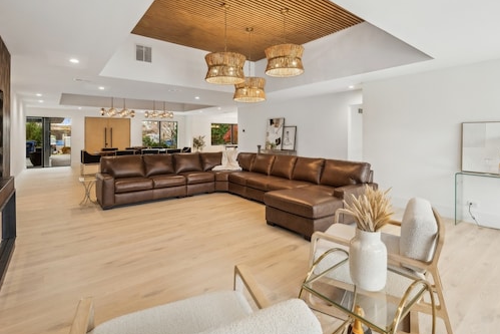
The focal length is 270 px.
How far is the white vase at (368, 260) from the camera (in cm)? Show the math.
Opposite edges: (368, 231), (368, 291)
Real span ≈ 32.7 cm
Apparent span = 291 - 231 = 60 px
Distance = focal length · real span / apparent span = 270 · 32.7 / 60 = 147.2 cm
